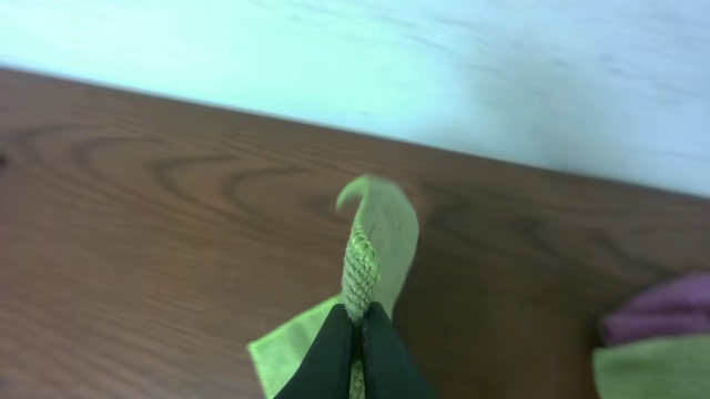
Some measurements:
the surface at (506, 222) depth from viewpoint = 39.0 centimetres
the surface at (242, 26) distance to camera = 37.9 centimetres
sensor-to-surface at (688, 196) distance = 39.7 centimetres
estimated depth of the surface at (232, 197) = 41.0 centimetres
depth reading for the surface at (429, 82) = 37.4 centimetres
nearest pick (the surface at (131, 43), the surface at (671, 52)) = the surface at (671, 52)
